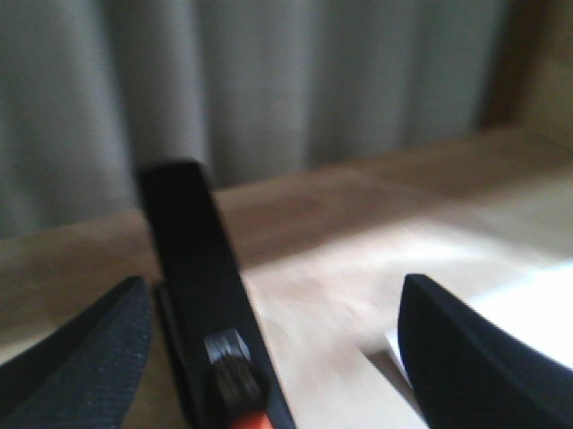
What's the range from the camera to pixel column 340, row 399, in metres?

0.226

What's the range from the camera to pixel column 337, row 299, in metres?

0.279

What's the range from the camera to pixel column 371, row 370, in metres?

0.240

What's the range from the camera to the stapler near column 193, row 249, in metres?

0.208

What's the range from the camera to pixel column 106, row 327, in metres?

0.090

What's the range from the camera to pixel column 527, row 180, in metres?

0.397

